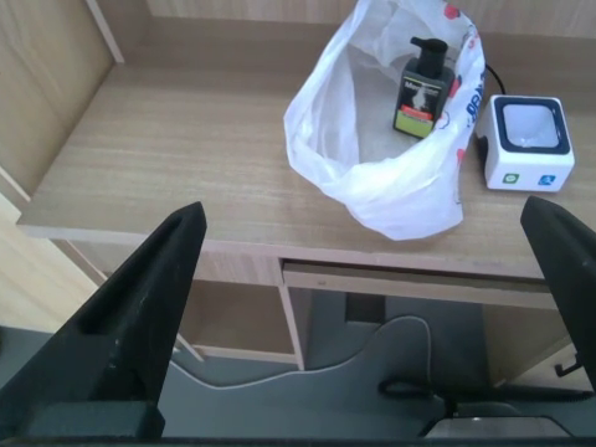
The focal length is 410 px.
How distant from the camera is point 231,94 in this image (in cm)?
64.6

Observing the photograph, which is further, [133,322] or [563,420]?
[563,420]

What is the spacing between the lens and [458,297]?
1.877 ft

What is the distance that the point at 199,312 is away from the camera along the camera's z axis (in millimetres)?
1060

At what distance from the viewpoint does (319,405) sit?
1.036 meters

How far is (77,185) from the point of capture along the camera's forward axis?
21.68 inches

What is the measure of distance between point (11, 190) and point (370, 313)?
88.9 centimetres

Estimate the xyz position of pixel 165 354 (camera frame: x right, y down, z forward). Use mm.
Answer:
(-31, 31, 98)

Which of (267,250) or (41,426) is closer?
(41,426)

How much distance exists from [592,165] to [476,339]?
0.698m

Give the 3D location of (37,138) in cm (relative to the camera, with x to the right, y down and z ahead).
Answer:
(-34.9, -11.4, 57.8)

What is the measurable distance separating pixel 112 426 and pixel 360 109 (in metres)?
0.585

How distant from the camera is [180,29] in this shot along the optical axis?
0.757 metres

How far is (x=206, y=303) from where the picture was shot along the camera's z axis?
1.072m

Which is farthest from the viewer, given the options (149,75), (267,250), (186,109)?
(149,75)

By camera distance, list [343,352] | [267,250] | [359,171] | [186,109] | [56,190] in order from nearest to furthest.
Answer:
[359,171] → [267,250] → [56,190] → [186,109] → [343,352]

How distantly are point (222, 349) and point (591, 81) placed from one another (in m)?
0.937

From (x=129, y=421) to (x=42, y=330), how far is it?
123.3 cm

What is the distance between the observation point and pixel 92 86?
66.4cm

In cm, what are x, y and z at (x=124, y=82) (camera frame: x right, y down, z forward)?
(-27.2, -22.2, 67.2)

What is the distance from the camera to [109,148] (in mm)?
589

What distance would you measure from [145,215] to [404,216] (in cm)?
30.9

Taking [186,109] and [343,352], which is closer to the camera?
[186,109]
